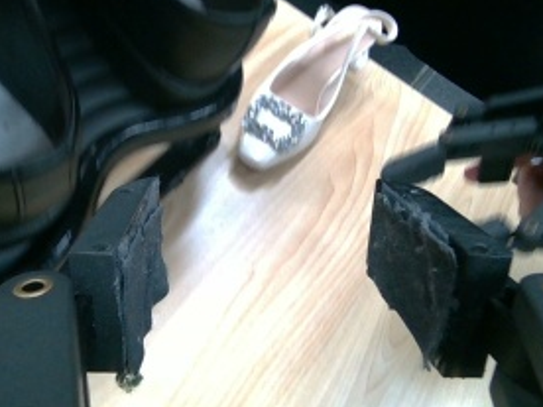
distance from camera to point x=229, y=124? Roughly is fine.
44 cm

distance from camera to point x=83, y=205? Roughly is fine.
23 cm

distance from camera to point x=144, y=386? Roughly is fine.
29 cm

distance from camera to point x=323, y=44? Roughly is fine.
46 cm

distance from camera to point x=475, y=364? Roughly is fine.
8 cm

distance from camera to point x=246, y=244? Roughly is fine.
37 cm

